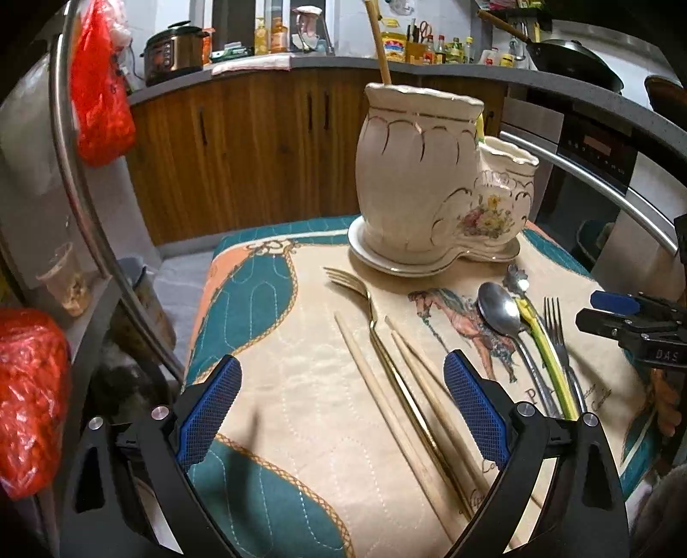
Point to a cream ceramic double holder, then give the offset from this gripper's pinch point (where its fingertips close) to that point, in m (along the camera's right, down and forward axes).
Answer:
[423,185], offset (0.050, -0.097, 0.023)

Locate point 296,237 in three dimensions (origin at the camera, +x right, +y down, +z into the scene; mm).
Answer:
(-49, -47, 263)

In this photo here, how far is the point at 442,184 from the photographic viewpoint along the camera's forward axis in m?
0.152

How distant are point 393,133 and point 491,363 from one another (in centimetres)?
16.6

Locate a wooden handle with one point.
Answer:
[378, 43]

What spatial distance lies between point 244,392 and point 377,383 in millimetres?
80

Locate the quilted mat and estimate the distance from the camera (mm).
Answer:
[301,378], 153 mm

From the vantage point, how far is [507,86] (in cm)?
44.2

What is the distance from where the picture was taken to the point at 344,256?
243 millimetres

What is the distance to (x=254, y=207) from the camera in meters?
1.027

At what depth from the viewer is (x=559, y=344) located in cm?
16.5

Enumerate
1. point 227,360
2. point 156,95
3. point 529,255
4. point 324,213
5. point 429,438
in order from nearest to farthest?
point 227,360, point 429,438, point 529,255, point 156,95, point 324,213

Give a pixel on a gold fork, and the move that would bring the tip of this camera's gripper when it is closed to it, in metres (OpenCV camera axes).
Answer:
(378,339), offset (0.023, 0.003, 0.045)

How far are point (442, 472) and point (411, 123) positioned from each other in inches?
7.86

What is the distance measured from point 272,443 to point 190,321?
85.5cm

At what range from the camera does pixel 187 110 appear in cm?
67.4

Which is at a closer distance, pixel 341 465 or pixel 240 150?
pixel 341 465

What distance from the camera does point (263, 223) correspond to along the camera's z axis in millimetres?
1089

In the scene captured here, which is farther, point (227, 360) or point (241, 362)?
point (241, 362)

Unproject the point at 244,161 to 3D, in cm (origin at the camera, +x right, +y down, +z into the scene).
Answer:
(-38.1, -46.7, 88.2)

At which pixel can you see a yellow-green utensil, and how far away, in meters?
(548, 352), 0.156 meters

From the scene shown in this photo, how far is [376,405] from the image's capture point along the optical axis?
14.2 cm

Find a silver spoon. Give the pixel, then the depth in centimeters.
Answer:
(500, 311), 18.3 centimeters
